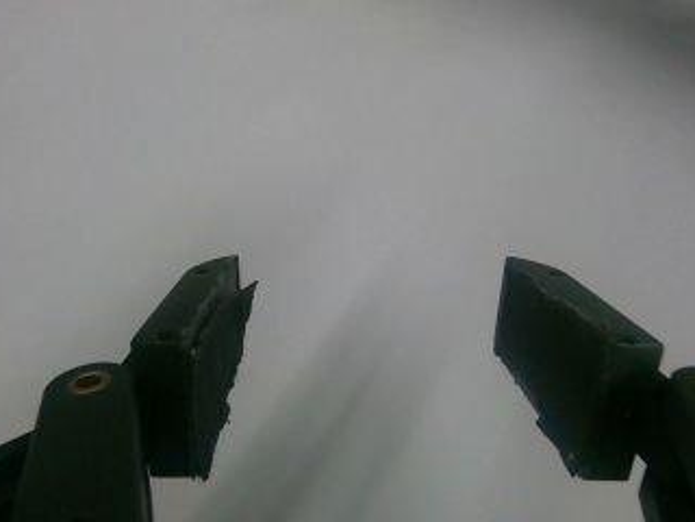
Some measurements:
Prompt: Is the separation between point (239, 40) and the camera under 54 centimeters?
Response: Yes.

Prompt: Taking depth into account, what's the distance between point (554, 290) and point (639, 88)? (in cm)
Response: 28.0 centimeters.

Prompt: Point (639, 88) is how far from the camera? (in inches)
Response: 11.8 inches.

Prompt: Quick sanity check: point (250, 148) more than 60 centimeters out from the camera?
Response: No.

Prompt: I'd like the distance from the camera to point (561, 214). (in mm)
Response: 236 millimeters.

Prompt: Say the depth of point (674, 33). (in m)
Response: 0.338 meters.

